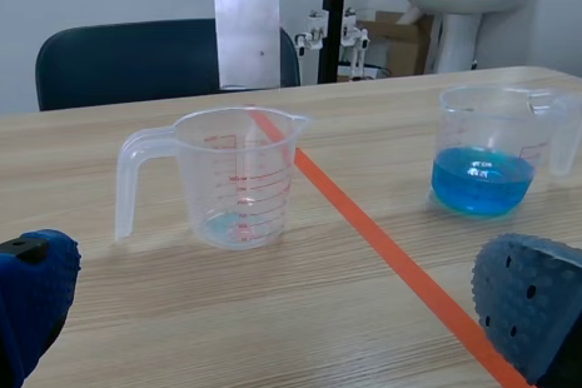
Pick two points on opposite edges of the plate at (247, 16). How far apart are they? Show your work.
Real size ~ 4.4 cm
Edge pixels: (215, 21), (279, 20)
Apparent size = sqrt((279 - 215)**2 + (21 - 20)**2) = 64 px
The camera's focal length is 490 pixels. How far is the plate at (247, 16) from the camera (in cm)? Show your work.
Distance from the camera = focal length * real size / apparent size = 490 * 4.4 / 64 = 33.7 cm
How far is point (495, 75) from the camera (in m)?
0.80
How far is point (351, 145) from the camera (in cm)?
55.5
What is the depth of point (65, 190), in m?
0.48
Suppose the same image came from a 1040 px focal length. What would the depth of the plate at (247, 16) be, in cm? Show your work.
Distance from the camera = focal length * real size / apparent size = 1040 * 4.4 / 64 = 71.5 cm
